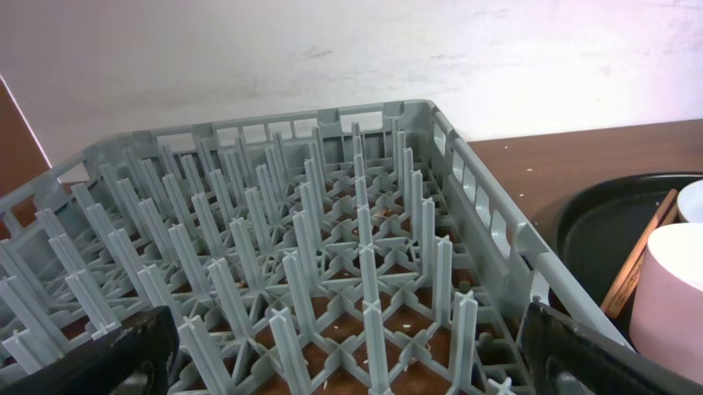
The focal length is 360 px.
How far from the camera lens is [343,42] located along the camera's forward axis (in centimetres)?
54.5

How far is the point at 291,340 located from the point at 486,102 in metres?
0.518

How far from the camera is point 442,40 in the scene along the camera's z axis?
0.543 m

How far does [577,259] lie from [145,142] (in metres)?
0.584

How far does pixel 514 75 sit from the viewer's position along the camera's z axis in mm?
568

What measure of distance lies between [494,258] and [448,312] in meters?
0.056

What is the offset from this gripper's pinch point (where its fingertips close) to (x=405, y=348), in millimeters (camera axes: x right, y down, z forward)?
(40, 77, 166)

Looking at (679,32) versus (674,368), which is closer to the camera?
(674,368)

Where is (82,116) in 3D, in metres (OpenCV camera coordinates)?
(-0.462, -0.140, 0.605)

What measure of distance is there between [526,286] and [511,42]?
0.451 metres

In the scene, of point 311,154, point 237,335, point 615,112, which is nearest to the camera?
point 237,335

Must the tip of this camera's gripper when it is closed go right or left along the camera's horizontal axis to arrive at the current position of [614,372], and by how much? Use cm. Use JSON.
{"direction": "right", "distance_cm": 4.8}

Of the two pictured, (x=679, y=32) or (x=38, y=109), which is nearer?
(x=679, y=32)

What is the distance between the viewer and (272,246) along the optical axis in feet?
1.263

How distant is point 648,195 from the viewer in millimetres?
411

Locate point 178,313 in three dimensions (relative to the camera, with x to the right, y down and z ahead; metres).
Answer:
(-0.144, 0.095, 0.292)

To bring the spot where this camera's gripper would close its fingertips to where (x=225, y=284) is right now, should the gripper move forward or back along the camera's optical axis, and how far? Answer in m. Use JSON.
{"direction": "forward", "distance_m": 0.169}

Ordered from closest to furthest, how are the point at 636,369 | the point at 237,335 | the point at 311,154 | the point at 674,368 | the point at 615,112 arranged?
the point at 636,369 < the point at 674,368 < the point at 237,335 < the point at 311,154 < the point at 615,112

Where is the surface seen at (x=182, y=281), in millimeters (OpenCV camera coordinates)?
(-172, 84, 360)

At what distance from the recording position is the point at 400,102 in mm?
521

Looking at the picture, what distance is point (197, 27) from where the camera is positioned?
1.761ft

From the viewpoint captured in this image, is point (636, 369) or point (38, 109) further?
point (38, 109)

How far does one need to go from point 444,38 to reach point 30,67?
2.159 feet

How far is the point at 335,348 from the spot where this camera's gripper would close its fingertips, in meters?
0.195

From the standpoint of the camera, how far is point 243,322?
283mm

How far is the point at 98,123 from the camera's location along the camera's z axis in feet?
2.001

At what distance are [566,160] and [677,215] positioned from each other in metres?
0.162
